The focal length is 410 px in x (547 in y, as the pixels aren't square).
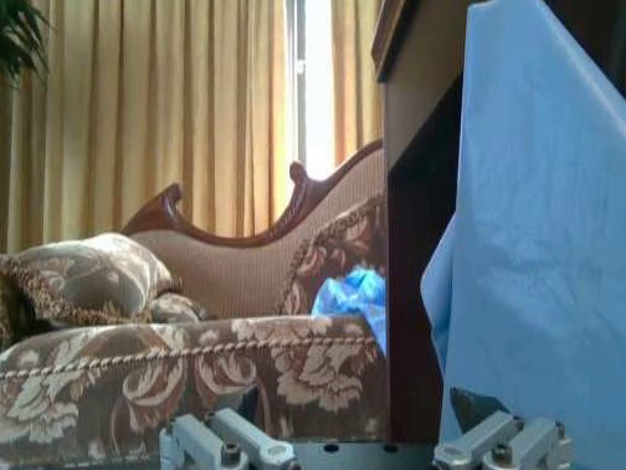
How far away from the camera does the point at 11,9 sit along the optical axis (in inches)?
78.81

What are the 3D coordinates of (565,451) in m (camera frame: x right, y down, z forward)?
(0.096, 0.062, 0.146)

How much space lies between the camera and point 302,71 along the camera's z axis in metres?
2.589

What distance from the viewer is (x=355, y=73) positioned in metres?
2.574

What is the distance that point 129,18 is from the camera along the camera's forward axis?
2.561m

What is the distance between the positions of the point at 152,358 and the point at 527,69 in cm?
85.7

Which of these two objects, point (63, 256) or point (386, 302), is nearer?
point (386, 302)

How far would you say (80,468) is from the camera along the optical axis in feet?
2.786

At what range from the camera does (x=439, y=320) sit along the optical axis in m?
0.279

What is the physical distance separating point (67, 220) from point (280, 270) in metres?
1.510

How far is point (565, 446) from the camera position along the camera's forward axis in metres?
0.146

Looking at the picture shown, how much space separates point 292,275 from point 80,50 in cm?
191.1

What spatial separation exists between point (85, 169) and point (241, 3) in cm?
121.7

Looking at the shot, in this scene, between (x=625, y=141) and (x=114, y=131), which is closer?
(x=625, y=141)

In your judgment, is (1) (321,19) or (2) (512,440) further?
(1) (321,19)

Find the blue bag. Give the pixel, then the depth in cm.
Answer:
(588,282), 18.2 cm

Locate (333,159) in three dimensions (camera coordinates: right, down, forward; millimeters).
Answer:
(129, -340, 2486)

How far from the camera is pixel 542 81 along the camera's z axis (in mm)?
209
